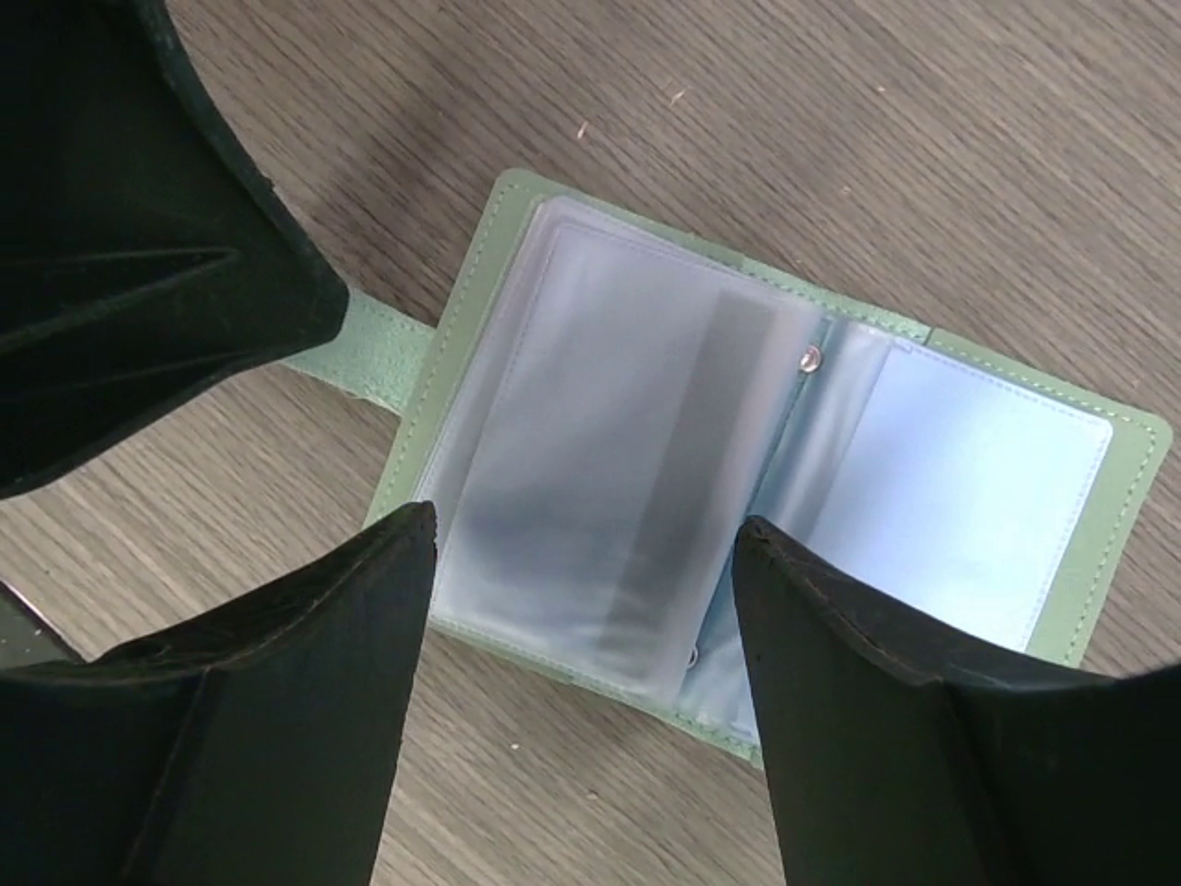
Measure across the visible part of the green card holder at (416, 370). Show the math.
True span: about 10.4 cm
Edges: (610, 695), (782, 271)
Apparent span = sqrt((782 - 610)^2 + (695 - 271)^2) = 458 px
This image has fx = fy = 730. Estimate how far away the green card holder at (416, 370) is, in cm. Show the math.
Distance = focal length * true span / apparent span = 730 * 10.4 / 458 = 16.6 cm
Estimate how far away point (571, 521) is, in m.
0.164
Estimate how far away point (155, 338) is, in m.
0.113
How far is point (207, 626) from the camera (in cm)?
8.5
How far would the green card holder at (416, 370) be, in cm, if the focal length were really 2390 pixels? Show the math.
Distance = focal length * true span / apparent span = 2390 * 10.4 / 458 = 54.3 cm
